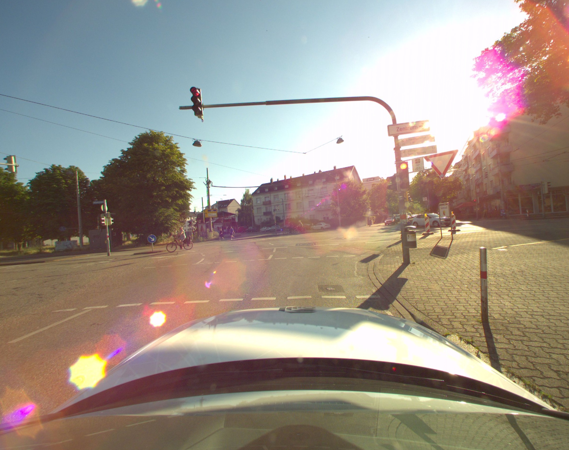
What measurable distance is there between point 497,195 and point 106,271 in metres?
47.9

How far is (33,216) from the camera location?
36.1m

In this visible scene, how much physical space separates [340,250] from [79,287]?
9.74 meters

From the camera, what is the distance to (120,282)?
745 centimetres

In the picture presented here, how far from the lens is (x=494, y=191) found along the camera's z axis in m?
33.5

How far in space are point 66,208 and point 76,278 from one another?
38142 mm

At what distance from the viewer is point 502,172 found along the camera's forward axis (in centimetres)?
3119

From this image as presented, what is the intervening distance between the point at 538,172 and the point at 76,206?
67.5m

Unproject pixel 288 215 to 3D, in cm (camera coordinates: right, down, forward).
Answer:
(151, -324, 7490)

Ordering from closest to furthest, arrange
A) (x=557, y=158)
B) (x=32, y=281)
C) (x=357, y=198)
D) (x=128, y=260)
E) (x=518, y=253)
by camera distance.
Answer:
(x=518, y=253) < (x=32, y=281) < (x=128, y=260) < (x=557, y=158) < (x=357, y=198)

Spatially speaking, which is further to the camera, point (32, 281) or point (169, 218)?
point (169, 218)

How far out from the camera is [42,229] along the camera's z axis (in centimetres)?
3684

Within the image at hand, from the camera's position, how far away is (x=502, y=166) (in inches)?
1201

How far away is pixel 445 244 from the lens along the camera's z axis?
30.6 ft

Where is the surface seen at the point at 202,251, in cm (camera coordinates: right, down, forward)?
(-518, 168, 1458)

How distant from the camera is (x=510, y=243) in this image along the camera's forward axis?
26.3 ft

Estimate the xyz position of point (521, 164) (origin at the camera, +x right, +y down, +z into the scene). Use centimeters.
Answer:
(3296, -829, 2964)

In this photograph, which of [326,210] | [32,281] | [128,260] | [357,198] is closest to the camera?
[32,281]

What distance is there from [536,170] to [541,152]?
2.45 m

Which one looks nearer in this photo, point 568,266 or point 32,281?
point 568,266

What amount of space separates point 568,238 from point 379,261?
703cm

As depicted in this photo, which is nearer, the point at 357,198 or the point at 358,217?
the point at 358,217

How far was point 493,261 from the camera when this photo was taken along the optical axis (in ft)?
18.9
